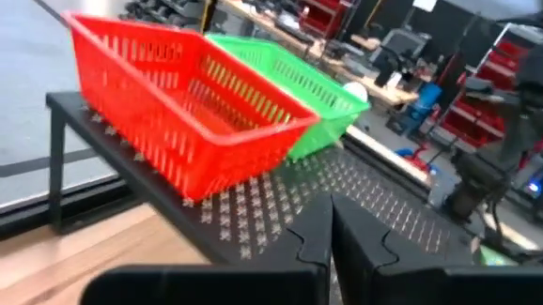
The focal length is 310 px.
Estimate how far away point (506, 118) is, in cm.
43.5
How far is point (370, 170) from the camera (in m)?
0.33
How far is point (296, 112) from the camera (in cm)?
24.4
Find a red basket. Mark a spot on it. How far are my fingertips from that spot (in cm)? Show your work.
Where the fingertips would meet: pixel (331, 207), depth ≈ 11.0 cm
Red basket: pixel (211, 122), depth ≈ 27.3 cm
Ahead = object depth - fingertip depth = 27.3 - 11.0 = 16.3 cm
Right of the fingertips ≈ -9.2 cm
Down from the fingertips ≈ -4.8 cm
Straight-line distance = √(ahead² + right² + down²) = √(16.3² + (-9.2)² + (-4.8)²) = 19.3 cm
